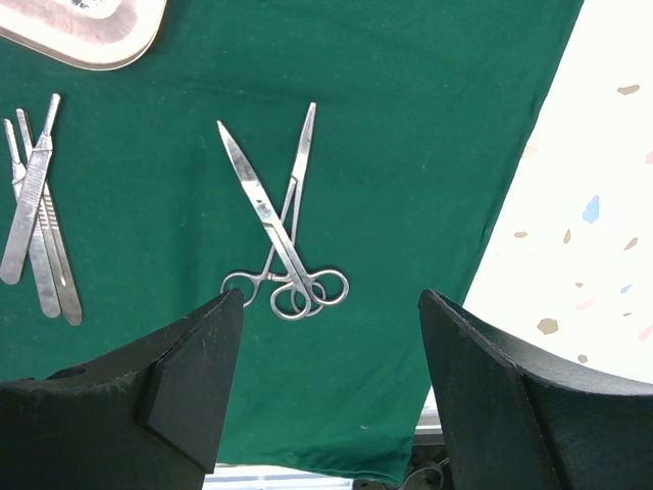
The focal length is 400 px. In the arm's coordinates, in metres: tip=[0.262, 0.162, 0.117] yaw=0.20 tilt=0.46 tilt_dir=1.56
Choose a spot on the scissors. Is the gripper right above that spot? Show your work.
Scissors: pixel (302, 283)
Going straight down, the gripper lands at: (314, 208)
Offset right in the picture ≈ -0.009 m
Offset up in the picture ≈ -0.052 m
Picture right, in the arm's axes = (cos(yaw), sin(yaw)) = (cos(0.20), sin(0.20)) = (0.980, 0.199)
Picture up, in the arm's axes = (-sin(yaw), cos(yaw)) = (-0.199, 0.980)
Move = offset right · picture right + offset up · picture up = -0.009 · (0.980, 0.199) + (-0.052) · (-0.199, 0.980) = (0.002, -0.053) m
Goal = tip + move = (0.262, 0.162) + (0.002, -0.053) = (0.264, 0.109) m
Distance to move = √(0.002² + (-0.053)²) = 0.053 m
Lined up (within 0.02 m)? 0.053 ≥ 0.02, so no
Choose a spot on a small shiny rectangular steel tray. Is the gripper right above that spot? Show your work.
Small shiny rectangular steel tray: pixel (92, 35)
Going straight down, the gripper lands at: (314, 208)
Offset right in the picture ≈ -0.104 m
Offset up in the picture ≈ 0.093 m
Picture right, in the arm's axes = (cos(yaw), sin(yaw)) = (cos(0.20), sin(0.20)) = (0.980, 0.199)
Picture up, in the arm's axes = (-sin(yaw), cos(yaw)) = (-0.199, 0.980)
Move = offset right · picture right + offset up · picture up = -0.104 · (0.980, 0.199) + 0.093 · (-0.199, 0.980) = (-0.120, 0.070) m
Goal = tip + move = (0.262, 0.162) + (-0.120, 0.070) = (0.142, 0.232) m
Distance to move = √((-0.120)² + 0.070²) = 0.139 m
Lined up (within 0.02 m)? 0.139 ≥ 0.02, so no
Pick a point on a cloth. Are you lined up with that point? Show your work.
Cloth: pixel (430, 89)
Going straight down, the gripper lands at: (314, 208)
Offset right in the picture ≈ 0.066 m
Offset up in the picture ≈ 0.068 m
Picture right, in the arm's axes = (cos(yaw), sin(yaw)) = (cos(0.20), sin(0.20)) = (0.980, 0.199)
Picture up, in the arm's axes = (-sin(yaw), cos(yaw)) = (-0.199, 0.980)
Move = offset right · picture right + offset up · picture up = 0.066 · (0.980, 0.199) + 0.068 · (-0.199, 0.980) = (0.051, 0.080) m
Goal = tip + move = (0.262, 0.162) + (0.051, 0.080) = (0.313, 0.242) m
Distance to move = √(0.051² + 0.080²) = 0.095 m
Lined up (within 0.02 m)? 0.095 ≥ 0.02, so no
